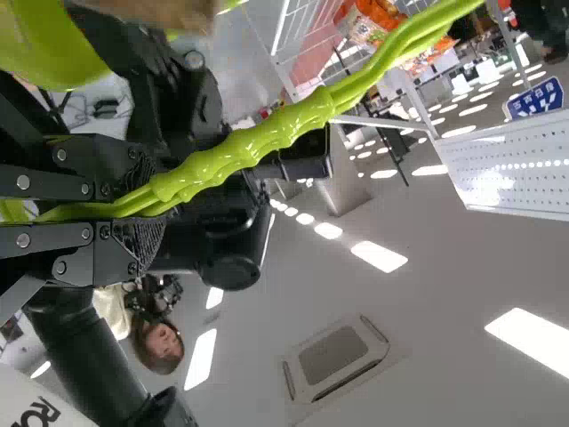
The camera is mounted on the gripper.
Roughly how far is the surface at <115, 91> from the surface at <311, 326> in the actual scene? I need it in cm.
My estimate is 269.3 cm.
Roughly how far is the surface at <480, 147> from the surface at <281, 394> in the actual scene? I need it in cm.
My estimate is 257.3 cm.
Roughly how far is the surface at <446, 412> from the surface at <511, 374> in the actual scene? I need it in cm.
My estimate is 40.6 cm.
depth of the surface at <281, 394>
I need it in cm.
About 270.0 cm.
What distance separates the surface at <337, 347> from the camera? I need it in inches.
Approximately 111.9 in.
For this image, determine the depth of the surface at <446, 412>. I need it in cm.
184.4 cm or so.
